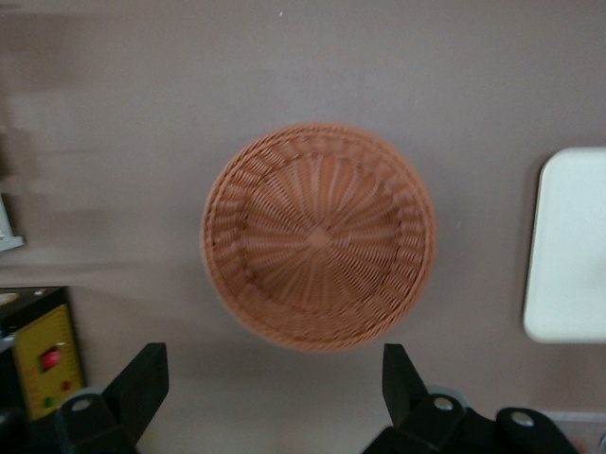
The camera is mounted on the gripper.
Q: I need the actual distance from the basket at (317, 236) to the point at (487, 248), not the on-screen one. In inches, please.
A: roughly 9.3 in
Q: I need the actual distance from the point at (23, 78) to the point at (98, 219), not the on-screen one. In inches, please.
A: roughly 8.1 in
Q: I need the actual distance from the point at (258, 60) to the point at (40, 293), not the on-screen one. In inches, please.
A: roughly 17.6 in
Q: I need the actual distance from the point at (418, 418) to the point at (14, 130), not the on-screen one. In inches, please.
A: roughly 24.5 in
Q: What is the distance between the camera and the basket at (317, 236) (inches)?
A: roughly 19.9 in
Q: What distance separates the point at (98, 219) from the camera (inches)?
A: roughly 20.7 in
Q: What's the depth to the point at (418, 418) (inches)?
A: roughly 3.9 in
